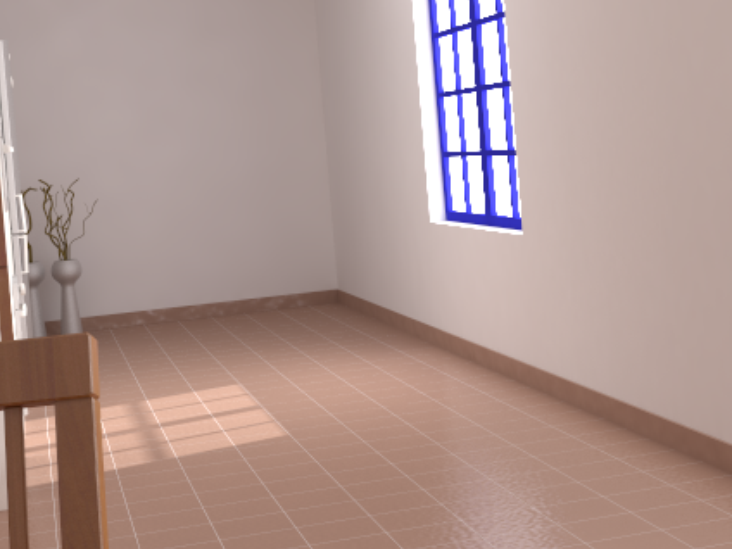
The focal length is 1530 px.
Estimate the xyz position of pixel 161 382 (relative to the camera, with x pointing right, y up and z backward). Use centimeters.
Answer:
(-108, -57, -846)

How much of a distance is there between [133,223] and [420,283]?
3035 mm

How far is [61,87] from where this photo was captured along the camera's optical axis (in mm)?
11208

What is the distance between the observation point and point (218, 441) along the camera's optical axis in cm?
660

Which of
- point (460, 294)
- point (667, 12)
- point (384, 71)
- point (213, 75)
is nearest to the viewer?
point (667, 12)

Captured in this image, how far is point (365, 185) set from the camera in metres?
10.4

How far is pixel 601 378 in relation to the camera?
6232 mm

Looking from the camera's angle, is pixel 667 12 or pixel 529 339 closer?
pixel 667 12

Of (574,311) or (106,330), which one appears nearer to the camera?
(574,311)

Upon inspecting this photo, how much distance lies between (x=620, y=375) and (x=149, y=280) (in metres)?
6.00

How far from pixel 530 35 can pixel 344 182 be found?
4522mm

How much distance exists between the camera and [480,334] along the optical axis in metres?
7.95

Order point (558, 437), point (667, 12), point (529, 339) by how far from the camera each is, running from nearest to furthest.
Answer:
point (667, 12), point (558, 437), point (529, 339)

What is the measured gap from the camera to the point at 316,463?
5939mm

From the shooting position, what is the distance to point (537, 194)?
6792 mm

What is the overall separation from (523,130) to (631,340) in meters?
1.41

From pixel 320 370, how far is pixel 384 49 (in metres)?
2.23

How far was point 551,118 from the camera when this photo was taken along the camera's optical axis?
256 inches

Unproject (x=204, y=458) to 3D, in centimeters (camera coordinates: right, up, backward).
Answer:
(-63, -72, -627)

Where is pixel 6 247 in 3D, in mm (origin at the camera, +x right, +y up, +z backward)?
(-1476, 120, -6602)

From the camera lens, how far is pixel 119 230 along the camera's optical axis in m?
11.4

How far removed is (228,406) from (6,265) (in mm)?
1367

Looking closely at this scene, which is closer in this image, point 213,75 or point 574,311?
point 574,311
